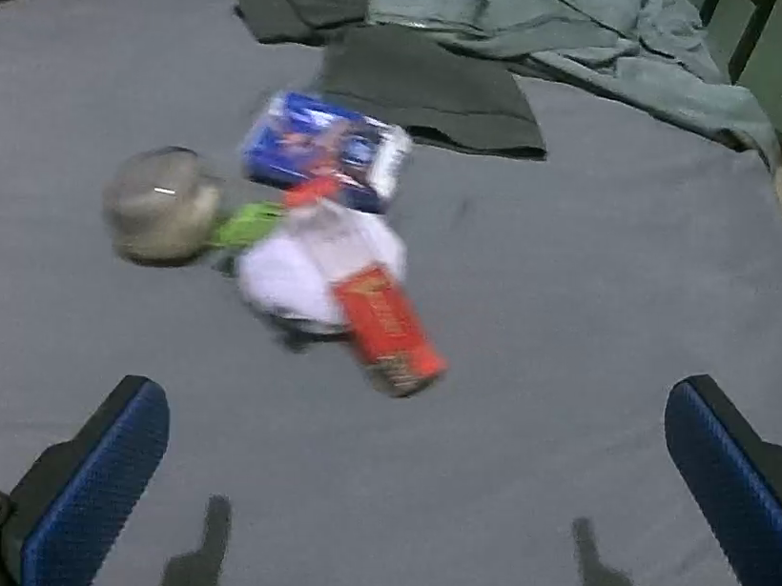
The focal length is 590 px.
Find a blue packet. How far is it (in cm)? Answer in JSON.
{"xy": [303, 138], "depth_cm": 28.0}
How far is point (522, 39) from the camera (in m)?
0.452
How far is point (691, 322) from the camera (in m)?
0.256
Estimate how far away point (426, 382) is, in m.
0.204
